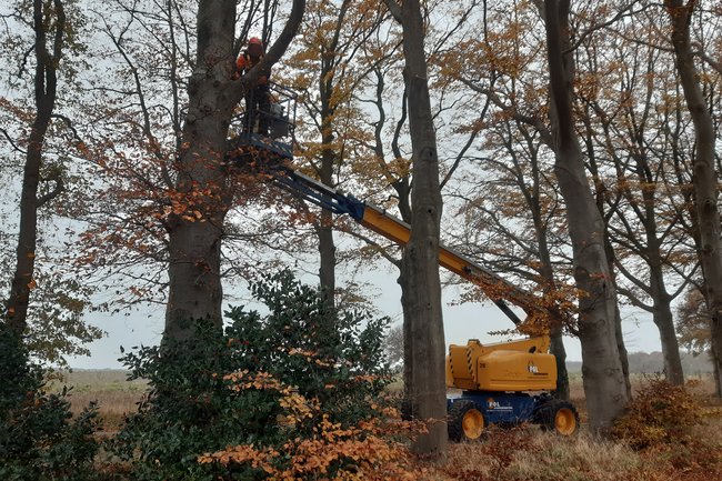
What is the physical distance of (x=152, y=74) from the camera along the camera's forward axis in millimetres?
14859

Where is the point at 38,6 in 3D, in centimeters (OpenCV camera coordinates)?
(-785, -570, 1405)

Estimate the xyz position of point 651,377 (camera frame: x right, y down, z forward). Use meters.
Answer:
(5.66, 2.66, 11.25)

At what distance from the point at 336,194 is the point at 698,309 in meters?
25.3

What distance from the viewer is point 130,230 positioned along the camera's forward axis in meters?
7.41

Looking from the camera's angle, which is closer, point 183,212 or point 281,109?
point 183,212

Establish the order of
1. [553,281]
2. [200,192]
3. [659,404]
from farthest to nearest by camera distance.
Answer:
[553,281] → [659,404] → [200,192]

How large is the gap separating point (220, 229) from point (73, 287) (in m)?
7.13

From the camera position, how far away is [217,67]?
308 inches

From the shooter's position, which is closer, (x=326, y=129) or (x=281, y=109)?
(x=281, y=109)

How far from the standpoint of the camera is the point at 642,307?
21750 millimetres

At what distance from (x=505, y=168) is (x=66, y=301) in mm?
14290

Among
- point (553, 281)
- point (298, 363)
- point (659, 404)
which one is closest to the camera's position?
point (298, 363)

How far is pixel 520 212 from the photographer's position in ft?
70.3

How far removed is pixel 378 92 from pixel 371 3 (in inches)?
153

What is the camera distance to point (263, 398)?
16.8ft

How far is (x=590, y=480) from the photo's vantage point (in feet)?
21.8

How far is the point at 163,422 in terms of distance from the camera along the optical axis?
18.1 ft

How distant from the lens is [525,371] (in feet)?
45.7

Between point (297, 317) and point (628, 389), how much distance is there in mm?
8925

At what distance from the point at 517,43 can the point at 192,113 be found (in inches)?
407

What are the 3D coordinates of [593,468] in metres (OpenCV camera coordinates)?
(2.85, 2.78, 7.06)
